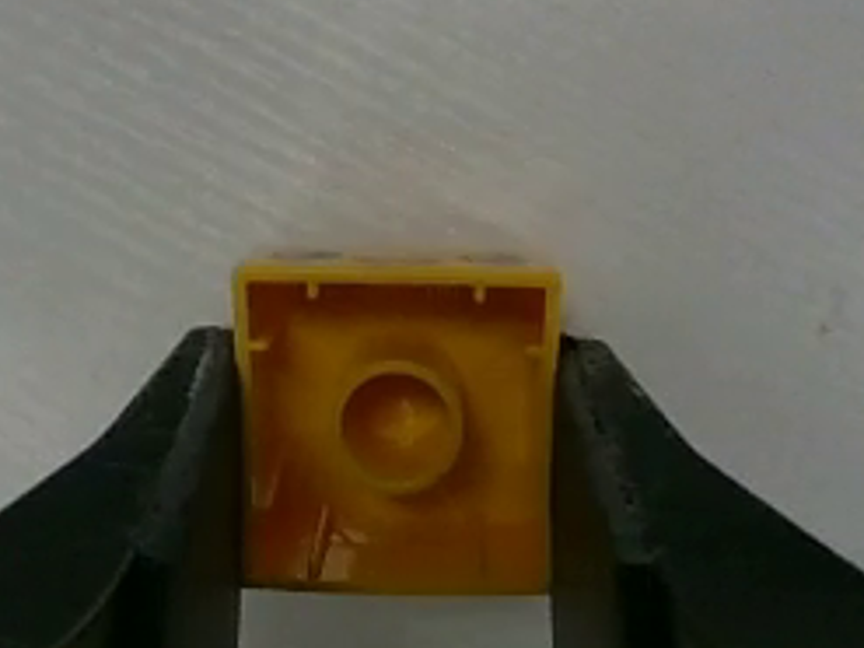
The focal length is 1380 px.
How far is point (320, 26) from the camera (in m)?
0.153
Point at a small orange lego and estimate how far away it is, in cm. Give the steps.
Pixel: (393, 376)
Edge pixels: (397, 264), (397, 590)
Apparent span = 590 - 264 = 326 px
Real span ≈ 3.3 cm
Depth = focal length · real span / apparent span = 1380 · 3.3 / 326 = 14.0 cm
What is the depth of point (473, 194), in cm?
15.3
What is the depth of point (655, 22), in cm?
15.0
